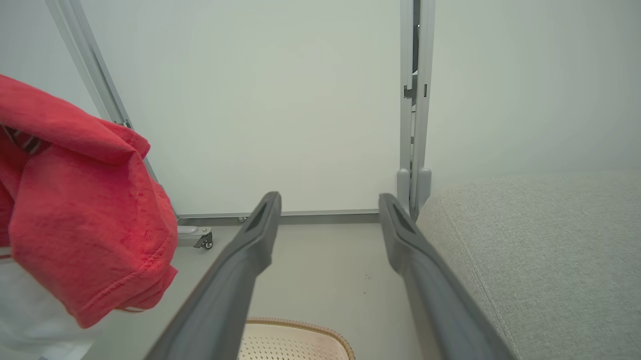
how much further back is the spot at (146, 121) compared to the spot at (44, 151)
Answer in a sentence. I'd say 28.6 inches.
At what distance from the camera does the spot at (144, 130) appear? Tell me briefly. Approximately 35.1 inches.
Need the closer of the spot at (581, 57) and the hanging garment located at (85, 225) to the camera. Answer in a sentence. The hanging garment located at (85, 225) sits closer.
Is the spot at (153, 46) less than 71 inches out from the lens? (yes/no) Yes.
how far between the spot at (153, 46) and the hanging garment located at (85, 225)
Tell me briefly. About 32.5 inches.
If you stretched a string from the spot at (144, 130) straight to the spot at (581, 57), how long would it be? Tell me briefly. Roughly 53.7 inches in a straight line.
Distance of the spot at (289, 161) from the lens? Answer in a sentence. The camera is 34.2 inches from the spot at (289, 161).
Give me the depth of the spot at (116, 54). Tell me briefly. About 30.5 inches from the camera.
